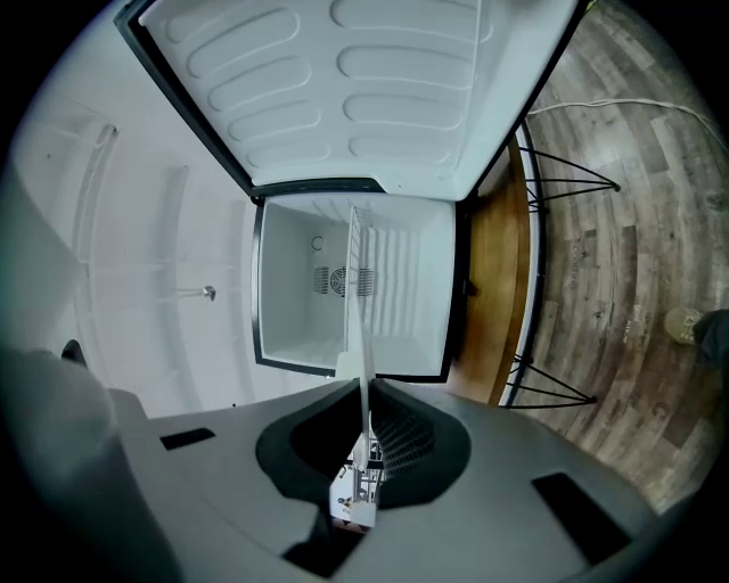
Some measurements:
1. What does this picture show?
It is a fisheye view from a gripper facing a small, open white fridge with nothing but a wire shelf inside.
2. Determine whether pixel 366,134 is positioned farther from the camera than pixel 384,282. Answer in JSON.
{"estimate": false}
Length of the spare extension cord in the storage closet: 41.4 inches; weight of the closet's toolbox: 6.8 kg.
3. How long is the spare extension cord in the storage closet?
41.4 inches
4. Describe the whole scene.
A wide, round-edged view looks into a small white fridge with its door open, showing a wire shelf and dark vents inside. The fridge rests on a wooden surface with thin black metal legs, above a grey-brown wood-look floor. Grey and black gripper parts fill the bottom of the view, and a person's shoe shows at the right edge.
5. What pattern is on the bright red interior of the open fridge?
The fridge's interior is white, not bright red.
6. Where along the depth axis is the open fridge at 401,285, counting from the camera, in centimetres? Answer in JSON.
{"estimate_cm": 57.1}
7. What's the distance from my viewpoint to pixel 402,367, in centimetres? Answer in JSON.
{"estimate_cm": 43.0}
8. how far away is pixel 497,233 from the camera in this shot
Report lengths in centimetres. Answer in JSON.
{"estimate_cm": 29.1}
